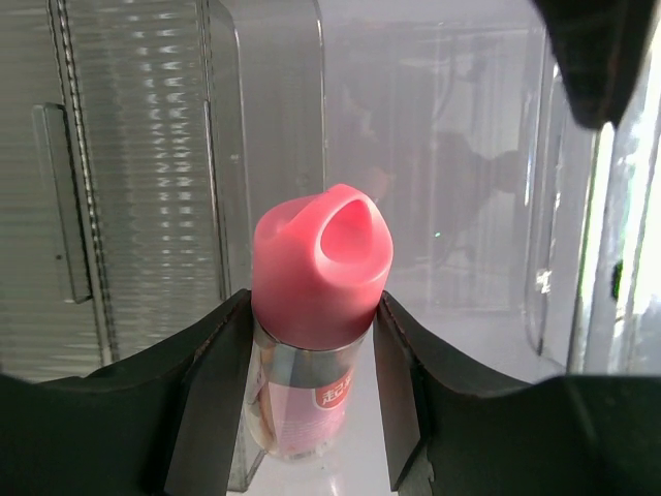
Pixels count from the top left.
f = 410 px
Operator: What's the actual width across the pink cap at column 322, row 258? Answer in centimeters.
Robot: 3.7 centimeters.
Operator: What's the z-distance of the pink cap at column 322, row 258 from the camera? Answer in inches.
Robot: 4.0 inches.
